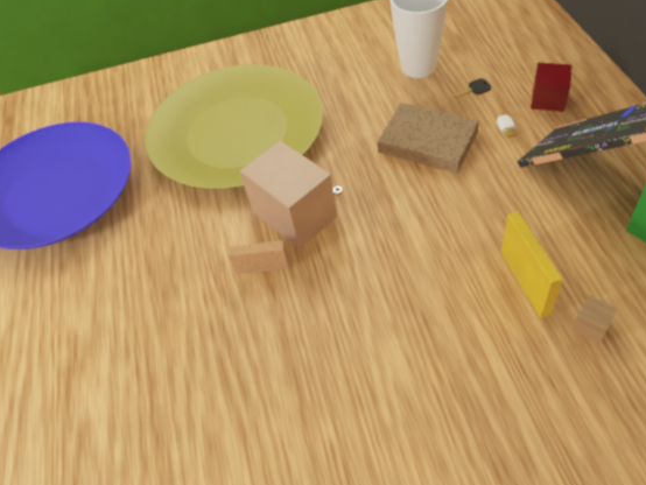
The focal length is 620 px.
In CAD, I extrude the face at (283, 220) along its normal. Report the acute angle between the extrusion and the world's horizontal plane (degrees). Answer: 0 degrees
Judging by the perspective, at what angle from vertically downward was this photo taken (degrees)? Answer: 37 degrees
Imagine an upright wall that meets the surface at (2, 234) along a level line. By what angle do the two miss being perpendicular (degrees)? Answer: 28 degrees
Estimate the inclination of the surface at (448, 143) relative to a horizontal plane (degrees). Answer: 0 degrees
